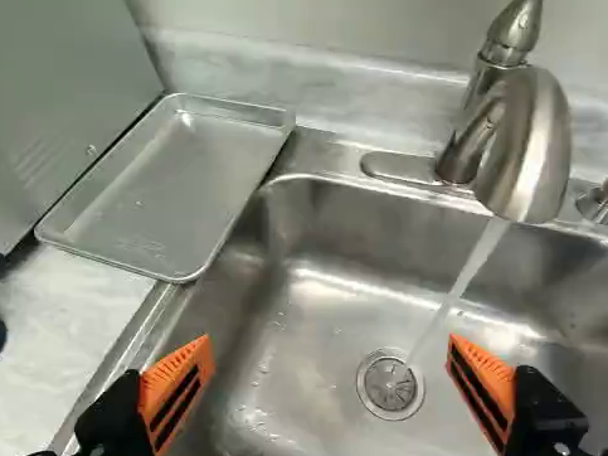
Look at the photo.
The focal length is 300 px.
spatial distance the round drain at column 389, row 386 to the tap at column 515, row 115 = 423 millimeters
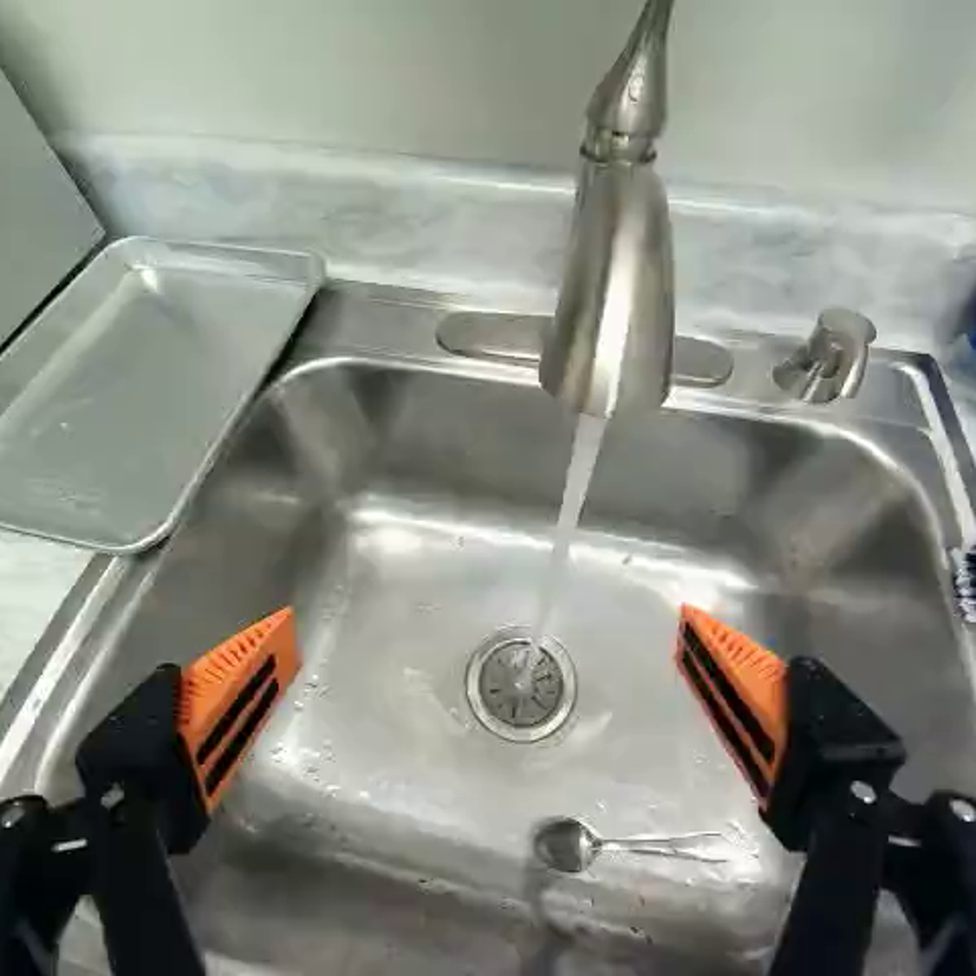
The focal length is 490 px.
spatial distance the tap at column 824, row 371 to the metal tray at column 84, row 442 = 600 millimeters
